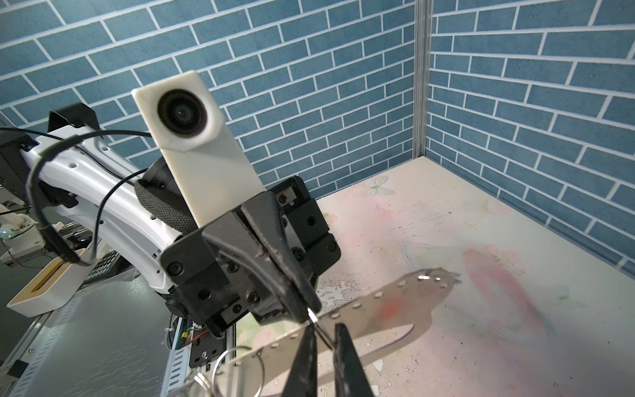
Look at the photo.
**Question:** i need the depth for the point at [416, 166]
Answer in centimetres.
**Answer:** 77.5cm

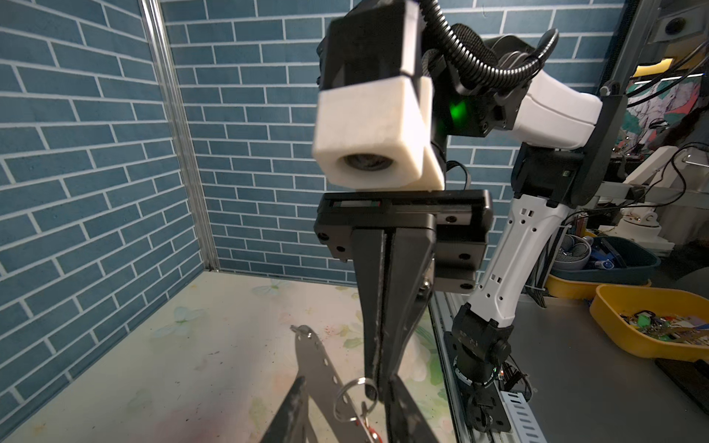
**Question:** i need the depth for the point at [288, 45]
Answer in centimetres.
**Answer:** 58.3cm

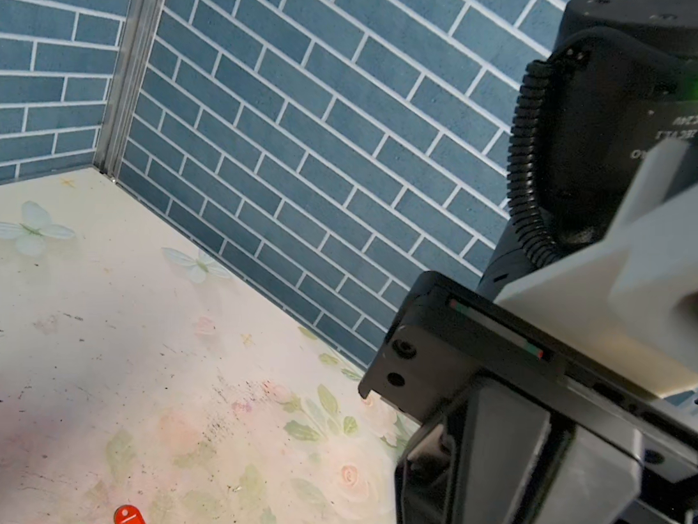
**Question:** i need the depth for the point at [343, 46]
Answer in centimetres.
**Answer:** 65.1cm

